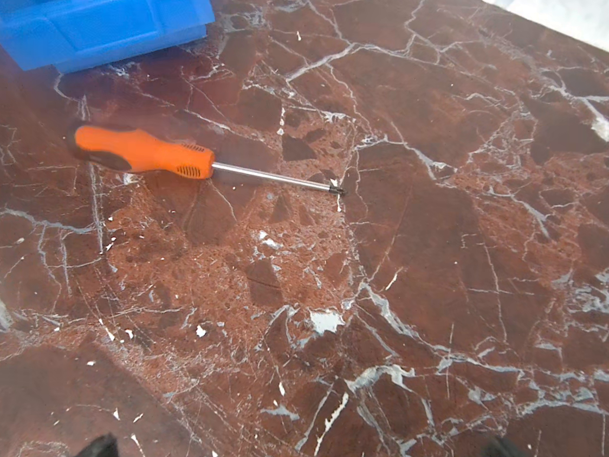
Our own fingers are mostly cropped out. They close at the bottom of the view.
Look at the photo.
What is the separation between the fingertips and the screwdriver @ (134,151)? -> ~23.8 centimeters
